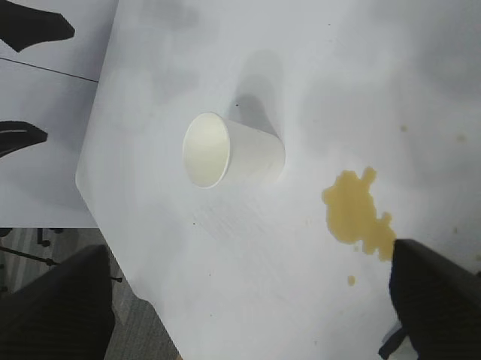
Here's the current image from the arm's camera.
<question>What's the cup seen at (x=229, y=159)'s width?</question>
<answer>5.3 cm or so.</answer>
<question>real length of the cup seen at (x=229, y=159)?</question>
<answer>It's 9.6 cm long.</answer>
